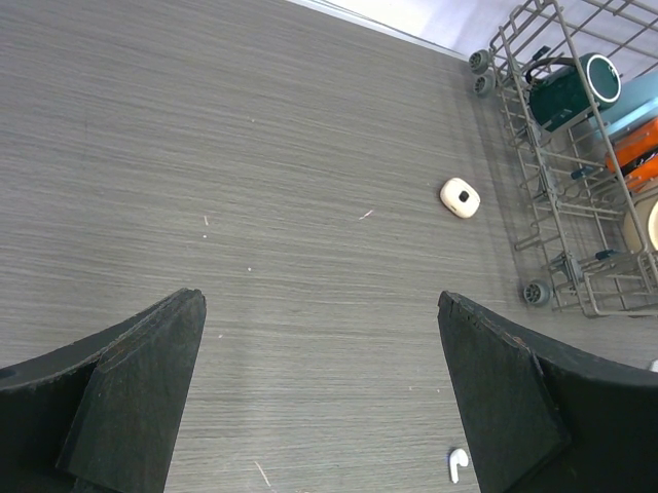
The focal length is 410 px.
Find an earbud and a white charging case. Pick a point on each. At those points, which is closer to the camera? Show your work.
Earbud: pixel (458, 457), depth ≈ 40.4 cm
White charging case: pixel (460, 197), depth ≈ 52.2 cm
Depths: 40.4 < 52.2
Closer: earbud
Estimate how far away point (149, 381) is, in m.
0.103
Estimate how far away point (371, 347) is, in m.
0.424
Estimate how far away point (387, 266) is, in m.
0.468
